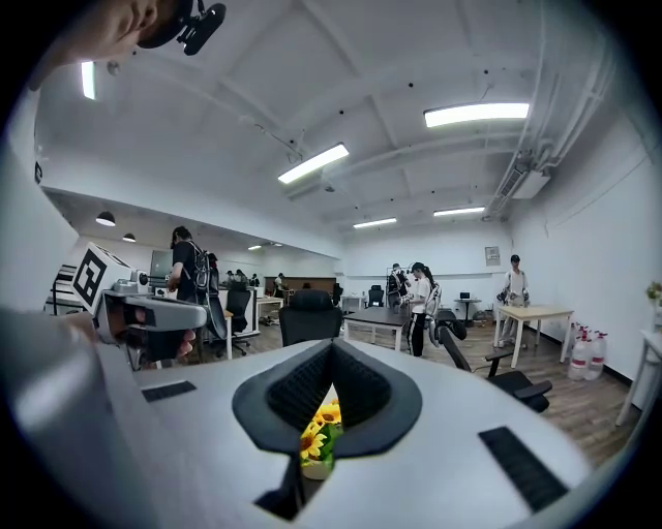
Determine whether point (256,304) or point (375,324) is closer to the camera. -> Point (375,324)
Need depth of point (200,210) from the camera. Write numbers in words. -> Two hundred twenty-nine centimetres
Can you tell if point (365,173) is more than 650 centimetres away from the camera? Answer yes or no. -> No
Given 1000 centimetres, is point (423,258) nearer the camera than that? Answer yes or no. -> Yes
I'd like the distance from the camera to point (221,150). Write numbers in words. -> Two hundred thirty-three centimetres
